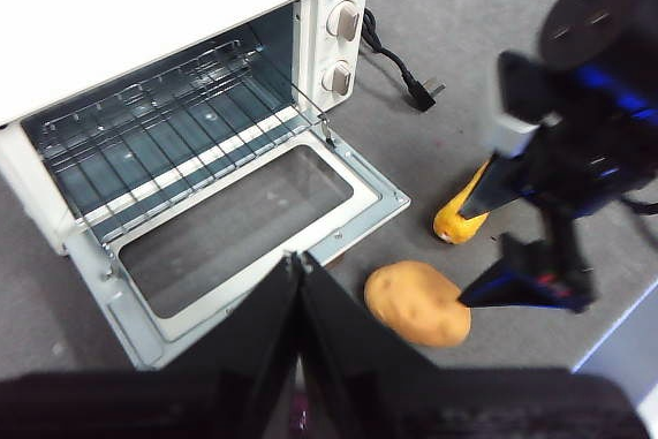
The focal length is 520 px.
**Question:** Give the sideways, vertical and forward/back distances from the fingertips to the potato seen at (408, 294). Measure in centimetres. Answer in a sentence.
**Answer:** The displacement from the fingertips to the potato seen at (408, 294) in the end-effector frame is 9.1 centimeters right, 18.5 centimeters down and 26.7 centimeters forward.

